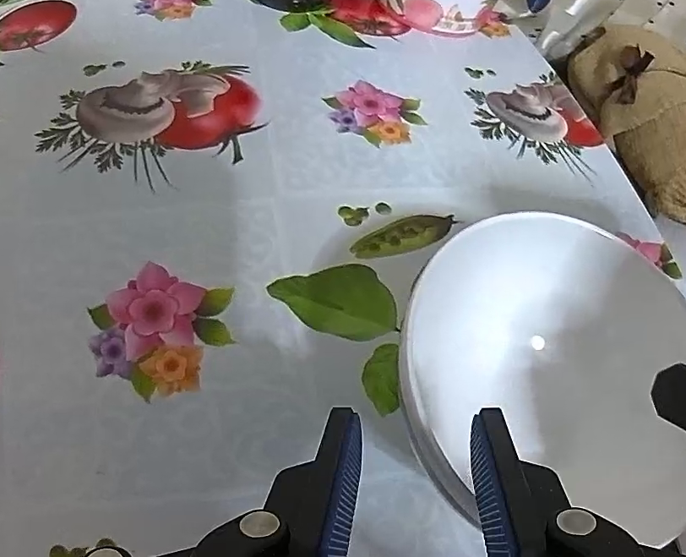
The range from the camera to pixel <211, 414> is 178 millimetres.
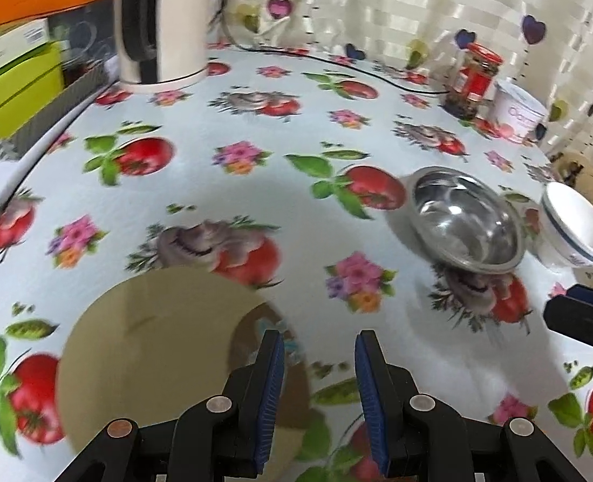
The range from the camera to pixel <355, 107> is 443 millimetres.
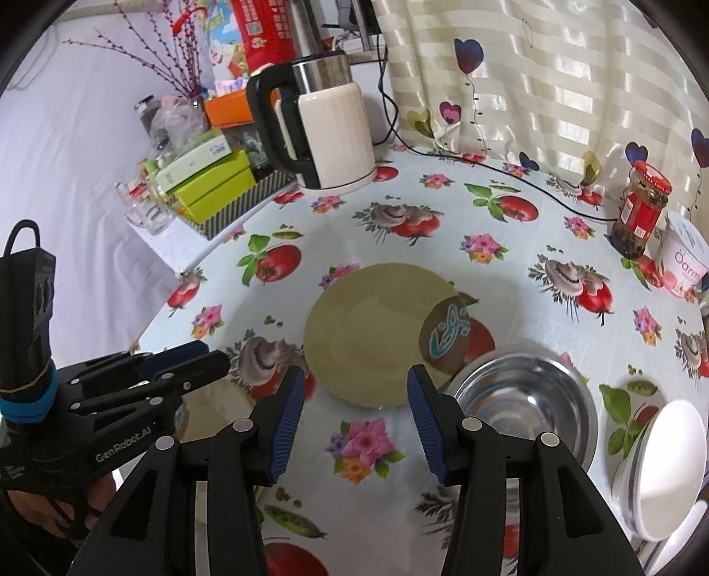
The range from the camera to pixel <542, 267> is 259 millimetres.
